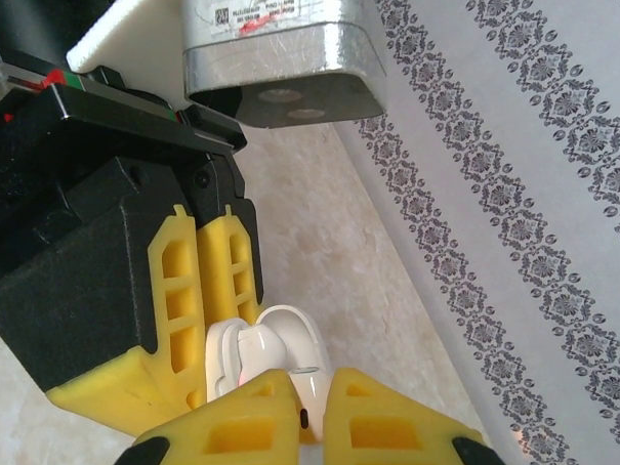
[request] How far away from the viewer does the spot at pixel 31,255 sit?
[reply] Somewhere near 10.8 cm.
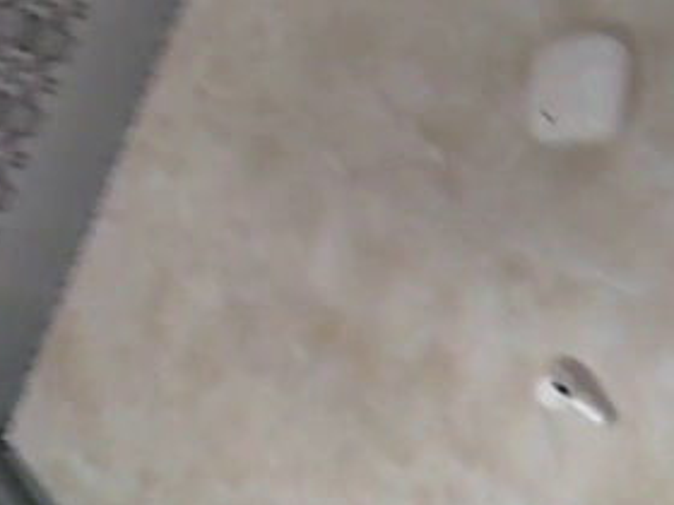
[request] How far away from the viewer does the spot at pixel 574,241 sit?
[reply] Somewhere near 38.5 cm.
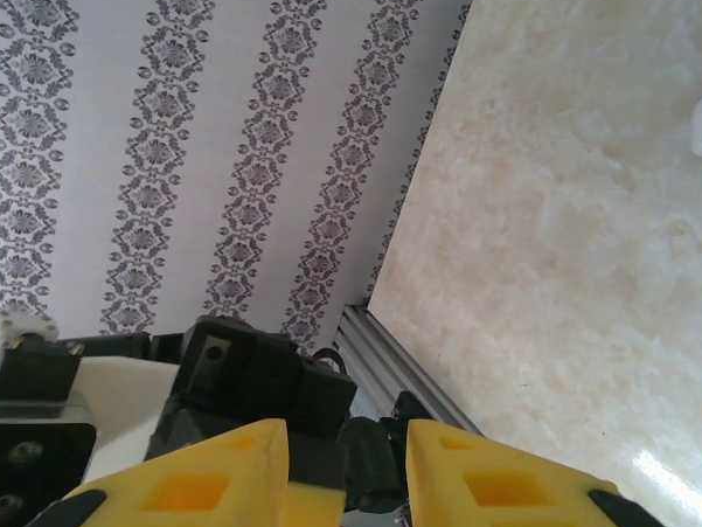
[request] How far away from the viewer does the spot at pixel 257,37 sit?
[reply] Somewhere near 58.0 cm.
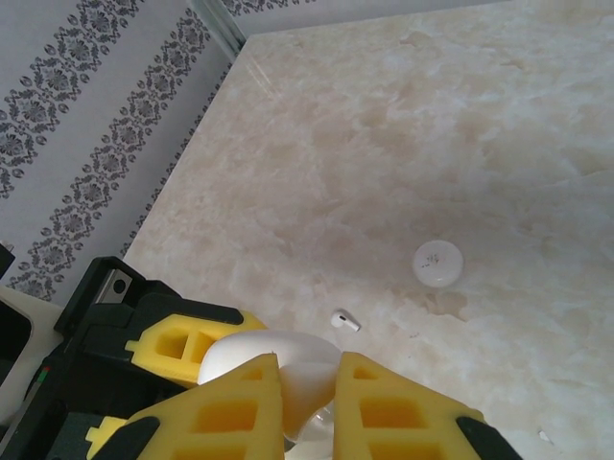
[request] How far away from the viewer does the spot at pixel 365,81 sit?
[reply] Somewhere near 55.8 cm.
